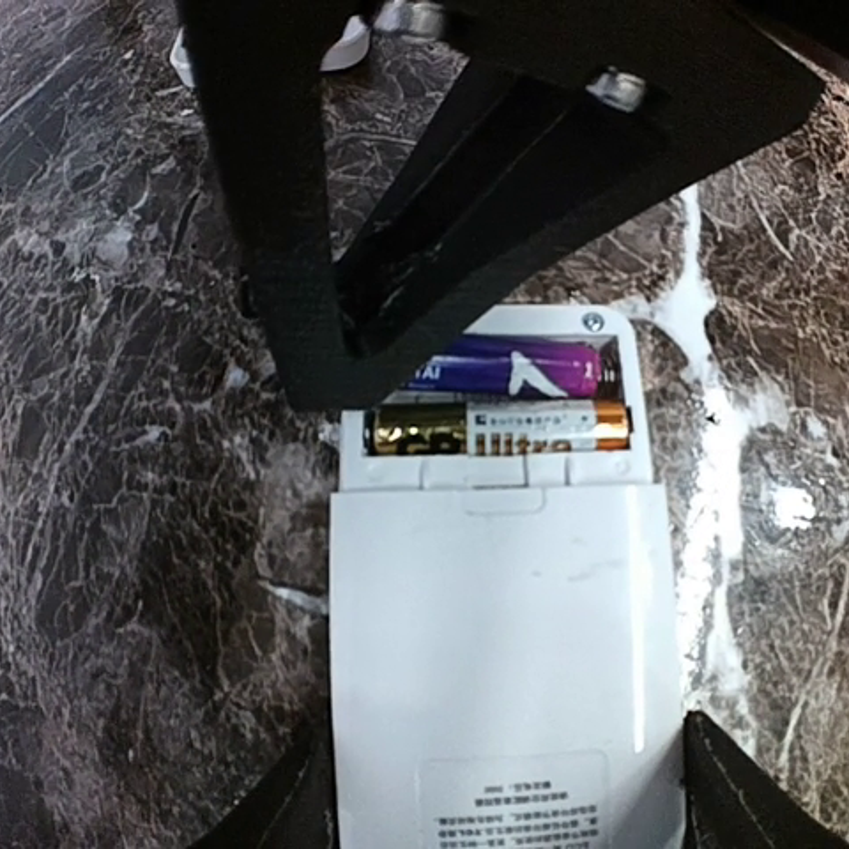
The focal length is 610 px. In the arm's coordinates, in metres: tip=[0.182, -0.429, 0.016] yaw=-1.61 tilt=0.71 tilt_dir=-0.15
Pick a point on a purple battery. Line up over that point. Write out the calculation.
Purple battery: pixel (510, 367)
Where the gripper would land: (512, 748)
Offset right in the image ≈ -0.001 m
Offset up in the image ≈ 0.064 m
Image right, in the arm's axes = (cos(yaw), sin(yaw)) = (cos(-1.61), sin(-1.61)) = (-0.039, -0.999)
Image up, in the arm's axes = (-sin(yaw), cos(yaw)) = (0.999, -0.039)
Move = offset right × image right + offset up × image up = -0.001 × (-0.039, -0.999) + 0.064 × (0.999, -0.039) = (0.064, -0.001) m
Target = tip + move = (0.182, -0.429) + (0.064, -0.001) = (0.246, -0.430) m
Length of the move = √(0.064² + (-0.001)²) = 0.064 m
Already lined up (within 0.02 m)? 0.064 ≥ 0.02, so no
